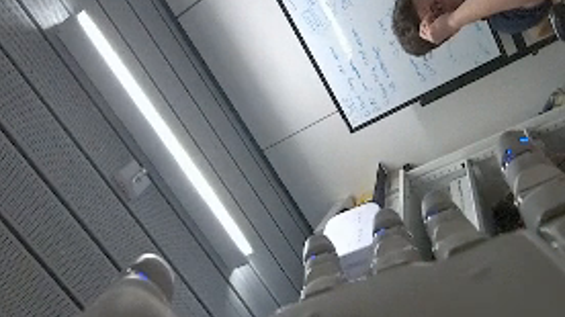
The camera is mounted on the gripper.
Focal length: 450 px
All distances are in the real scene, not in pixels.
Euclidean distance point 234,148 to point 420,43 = 1.40 meters
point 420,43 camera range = 1.49 meters
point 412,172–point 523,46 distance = 0.79 meters
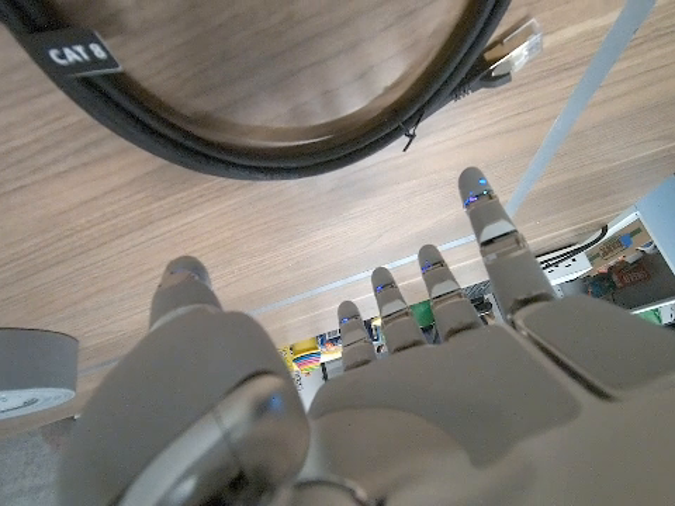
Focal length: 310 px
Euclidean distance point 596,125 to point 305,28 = 0.25 meters
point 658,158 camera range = 0.34 meters
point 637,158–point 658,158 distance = 0.04 meters
